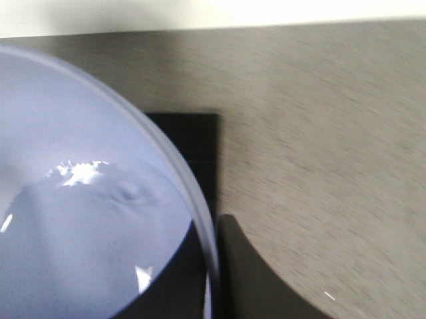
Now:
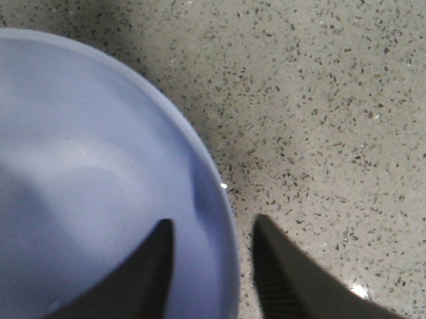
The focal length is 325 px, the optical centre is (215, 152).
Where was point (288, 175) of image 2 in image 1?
out of view
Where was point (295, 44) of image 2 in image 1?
out of view
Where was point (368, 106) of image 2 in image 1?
out of view
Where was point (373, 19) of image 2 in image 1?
out of view
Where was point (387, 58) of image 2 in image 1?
out of view
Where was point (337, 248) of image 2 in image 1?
out of view
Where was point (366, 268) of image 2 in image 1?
out of view
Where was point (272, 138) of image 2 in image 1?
out of view
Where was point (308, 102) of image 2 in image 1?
out of view
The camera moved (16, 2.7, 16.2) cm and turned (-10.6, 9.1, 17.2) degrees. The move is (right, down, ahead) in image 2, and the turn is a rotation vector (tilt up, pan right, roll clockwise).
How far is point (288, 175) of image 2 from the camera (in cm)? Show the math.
Same point in image 1: out of view, so can't triangulate
Estimated depth ≈ 17.0 cm
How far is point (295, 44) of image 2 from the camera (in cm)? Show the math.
Same point in image 1: out of view, so can't triangulate
Estimated depth ≈ 17.3 cm
